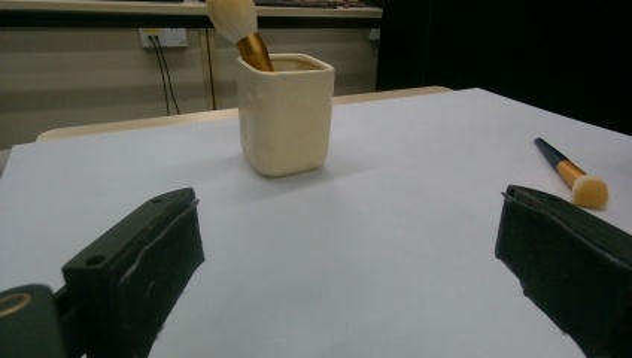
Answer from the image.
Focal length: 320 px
Between pixel x=236, y=302 and pixel x=400, y=246, what's the distance? (in inches) Roughly is fine. Just the number.
5
Which is more close to camera, pixel x=236, y=302 or pixel x=400, y=246?
pixel x=236, y=302
Depth of pixel x=154, y=85 from the viewer? (in inches) Roughly is fine. Just the number.
53
Under 20in from the camera, pixel x=190, y=20? (yes/no)
no
Is it more than 30in from the camera to pixel x=136, y=178? (yes/no)
no
